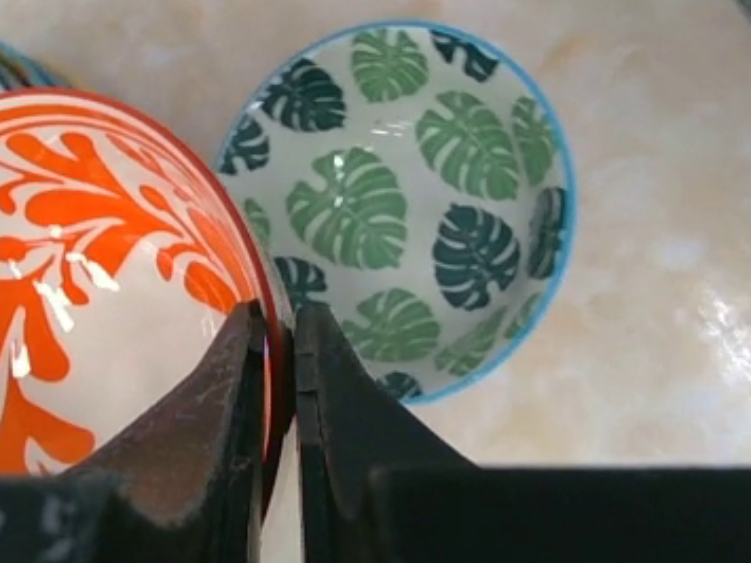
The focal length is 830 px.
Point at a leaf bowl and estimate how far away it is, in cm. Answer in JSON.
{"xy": [396, 166], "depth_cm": 30.5}
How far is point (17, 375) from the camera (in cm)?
18.5
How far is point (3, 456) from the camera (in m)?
0.18
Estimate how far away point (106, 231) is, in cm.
18.3
